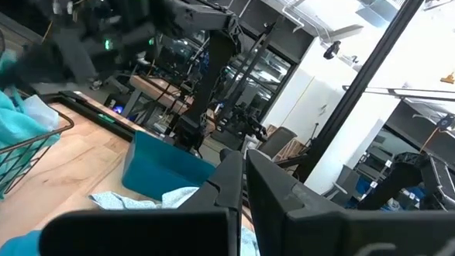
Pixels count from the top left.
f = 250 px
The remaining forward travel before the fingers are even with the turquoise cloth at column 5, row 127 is 0.141 m.
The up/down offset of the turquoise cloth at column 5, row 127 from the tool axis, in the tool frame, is 0.041 m down.
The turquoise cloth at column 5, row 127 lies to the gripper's left.
